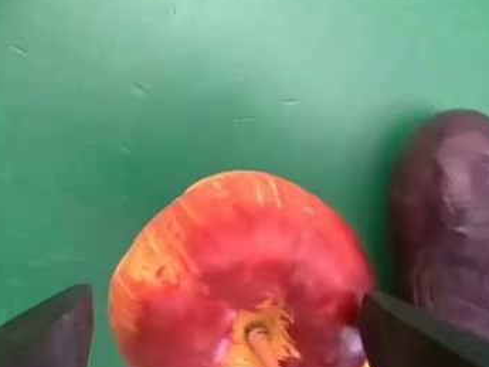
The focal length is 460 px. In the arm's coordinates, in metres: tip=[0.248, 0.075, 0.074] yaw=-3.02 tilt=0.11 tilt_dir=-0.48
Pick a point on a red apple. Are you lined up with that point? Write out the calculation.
Red apple: at (241, 323)
Going straight down, the gripper lands at: (230, 304)
Error right in the image: about 0.003 m
Error up in the image: about -0.001 m
Image right, in the arm's axes = (cos(yaw), sin(yaw)) = (cos(-3.02), sin(-3.02)) = (-0.993, -0.121)
Image up, in the arm's axes = (-sin(yaw), cos(yaw)) = (0.121, -0.993)
Move = error right * image right + error up * image up = 0.003 * (-0.993, -0.121) + (-0.001) * (0.121, -0.993) = (-0.003, 0.001) m
Target = tip + move = (0.248, 0.075) + (-0.003, 0.001) = (0.245, 0.076) m
Length of the move = sqrt((-0.003)^2 + 0.001^2) = 0.003 m
Lined up (within 0.02 m)? 0.003 < 0.02, so yes
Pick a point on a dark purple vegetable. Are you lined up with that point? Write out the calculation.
Dark purple vegetable: at (457, 217)
Going straight down, the gripper lands at: (230, 304)
Error right in the image: about 0.072 m
Error up in the image: about 0.010 m
Image right, in the arm's axes = (cos(yaw), sin(yaw)) = (cos(-3.02), sin(-3.02)) = (-0.993, -0.121)
Image up, in the arm's axes = (-sin(yaw), cos(yaw)) = (0.121, -0.993)
Move = error right * image right + error up * image up = 0.072 * (-0.993, -0.121) + 0.010 * (0.121, -0.993) = (-0.070, -0.019) m
Target = tip + move = (0.248, 0.075) + (-0.070, -0.019) = (0.178, 0.056) m
Length of the move = sqrt((-0.070)^2 + (-0.019)^2) = 0.073 m
Lined up (within 0.02 m)? 0.073 >= 0.02, so no
